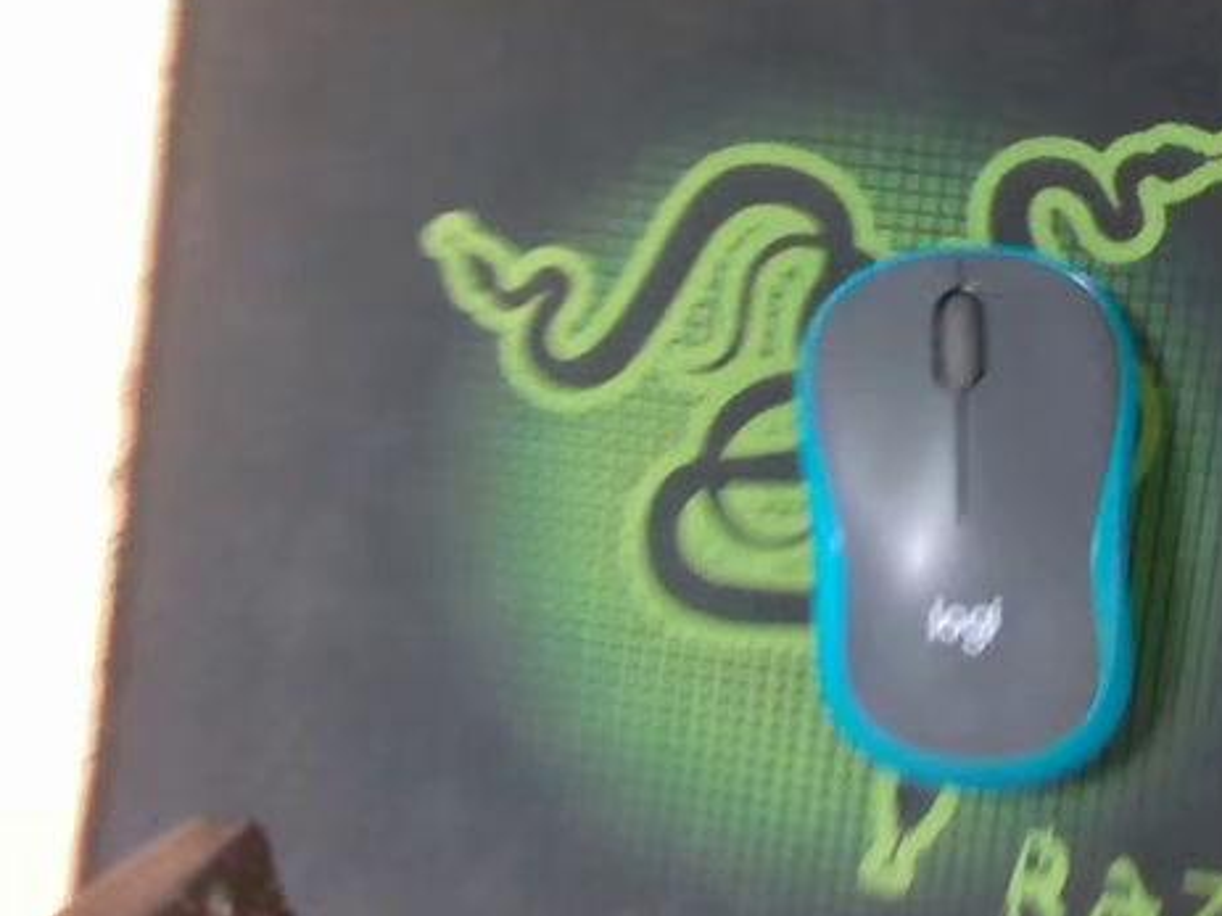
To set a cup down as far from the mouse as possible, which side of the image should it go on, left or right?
left
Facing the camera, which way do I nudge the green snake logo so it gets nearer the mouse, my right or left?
left
